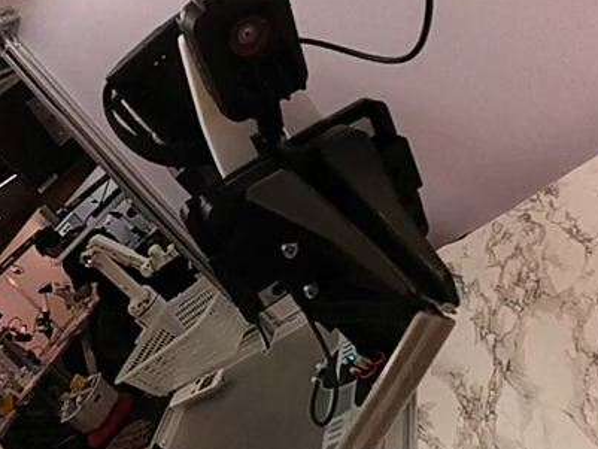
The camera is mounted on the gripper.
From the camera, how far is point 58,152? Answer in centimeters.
93.7 centimeters

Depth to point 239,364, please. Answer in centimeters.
89.3 centimeters

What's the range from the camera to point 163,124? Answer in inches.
9.9 inches

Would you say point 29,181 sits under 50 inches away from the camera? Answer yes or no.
yes

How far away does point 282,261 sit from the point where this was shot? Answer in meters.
0.202 meters

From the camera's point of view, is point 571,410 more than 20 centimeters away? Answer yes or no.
yes

